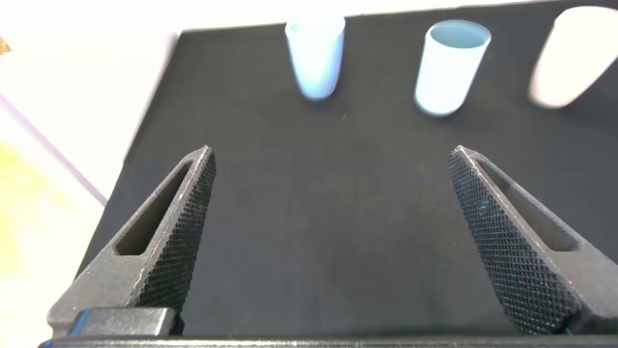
| the blue cup at pixel (316,56) depth value (mm) | 412 |
| depth at the cream cup at pixel (572,56) (mm) | 361 |
| deeper of the teal cup at pixel (449,66) and the spot at pixel (257,277) | teal cup at pixel (449,66) |
| point-to-point distance the blue cup at pixel (316,56)–the teal cup at pixel (449,66) (mm) | 165 |
| d(the cream cup at pixel (572,56), the spot at pixel (257,277)) (mm) | 436 |
